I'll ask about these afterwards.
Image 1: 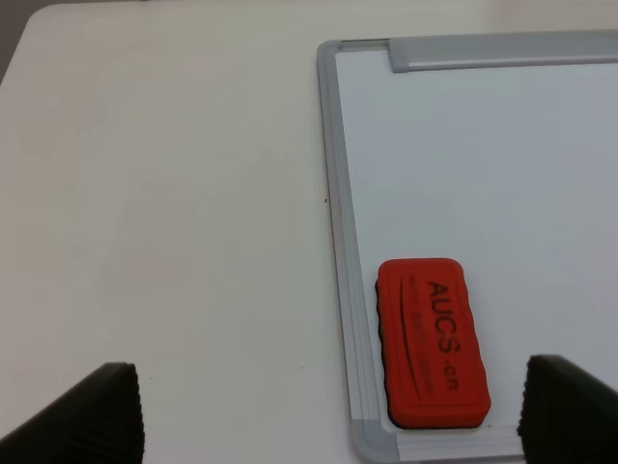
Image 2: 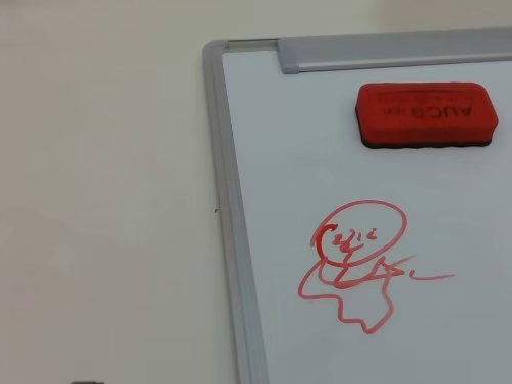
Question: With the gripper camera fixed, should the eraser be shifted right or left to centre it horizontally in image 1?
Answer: left

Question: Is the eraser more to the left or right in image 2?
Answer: right

